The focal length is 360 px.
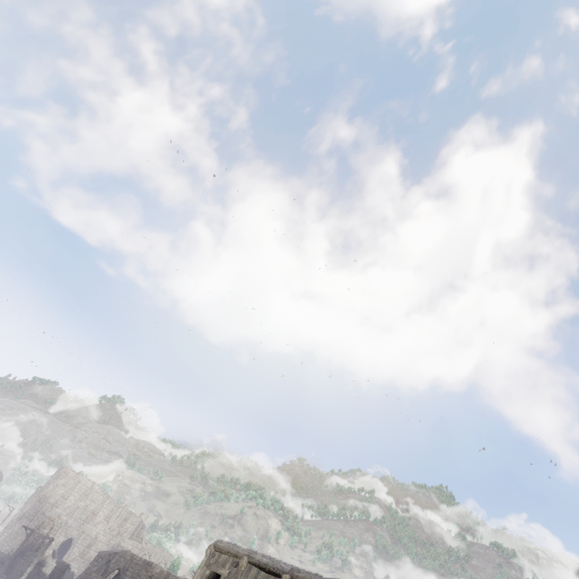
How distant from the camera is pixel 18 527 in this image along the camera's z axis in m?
56.6

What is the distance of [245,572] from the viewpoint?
12.9m

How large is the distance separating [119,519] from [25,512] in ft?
58.1

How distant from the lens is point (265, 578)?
40.2 feet

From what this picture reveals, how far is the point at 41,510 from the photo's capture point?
5231 centimetres

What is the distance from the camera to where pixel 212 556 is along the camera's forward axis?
1429 cm

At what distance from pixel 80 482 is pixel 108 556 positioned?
21580 millimetres

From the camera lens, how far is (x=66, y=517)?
60347mm

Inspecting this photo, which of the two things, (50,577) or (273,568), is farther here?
(50,577)

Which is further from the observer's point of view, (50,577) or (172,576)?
(50,577)

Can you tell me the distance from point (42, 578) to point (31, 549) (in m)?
5.20

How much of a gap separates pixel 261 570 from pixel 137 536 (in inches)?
2903

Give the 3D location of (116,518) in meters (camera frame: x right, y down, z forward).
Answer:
(-33.65, 46.15, 71.58)

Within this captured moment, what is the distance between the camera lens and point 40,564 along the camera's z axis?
49451 mm

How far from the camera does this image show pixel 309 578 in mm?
11188

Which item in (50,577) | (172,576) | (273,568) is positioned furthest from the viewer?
(50,577)

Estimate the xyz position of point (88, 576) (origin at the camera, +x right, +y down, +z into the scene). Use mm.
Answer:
(-24393, 35758, 44302)

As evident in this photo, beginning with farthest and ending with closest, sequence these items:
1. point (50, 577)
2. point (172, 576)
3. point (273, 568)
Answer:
point (50, 577), point (172, 576), point (273, 568)

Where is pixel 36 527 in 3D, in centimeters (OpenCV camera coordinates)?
(-3219, 3122, 4734)

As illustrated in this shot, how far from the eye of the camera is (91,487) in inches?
2522

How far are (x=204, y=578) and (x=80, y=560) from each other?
64.8 metres

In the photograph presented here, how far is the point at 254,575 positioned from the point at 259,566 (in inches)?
12.2
